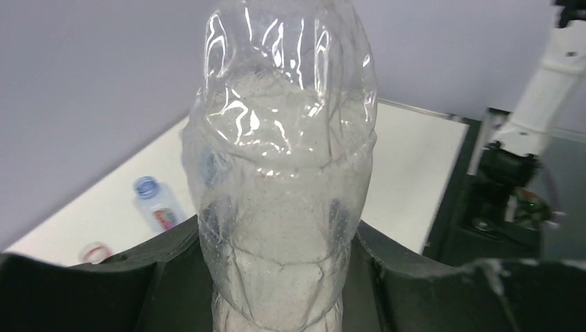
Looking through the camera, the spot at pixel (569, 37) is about 35.0 centimeters away.
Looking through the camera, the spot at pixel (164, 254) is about 7.7 centimeters away.
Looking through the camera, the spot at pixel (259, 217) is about 8.4 centimeters away.
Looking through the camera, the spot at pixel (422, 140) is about 71.9 centimeters away.
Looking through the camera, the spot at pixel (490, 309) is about 3.5 centimeters away.
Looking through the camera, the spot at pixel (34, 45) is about 53.3 centimeters away.
